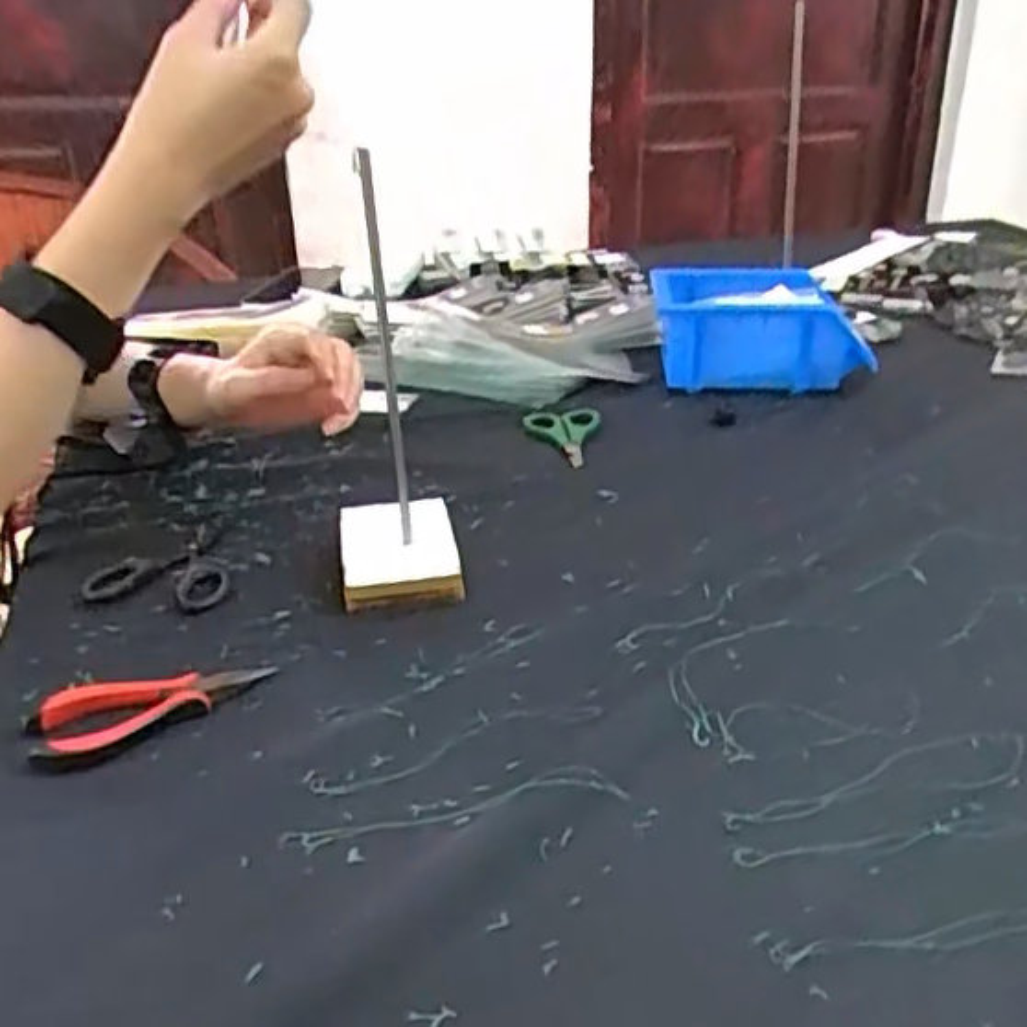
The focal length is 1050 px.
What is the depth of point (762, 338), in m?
0.889
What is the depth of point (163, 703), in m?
0.518
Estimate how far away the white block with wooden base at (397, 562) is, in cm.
65.1
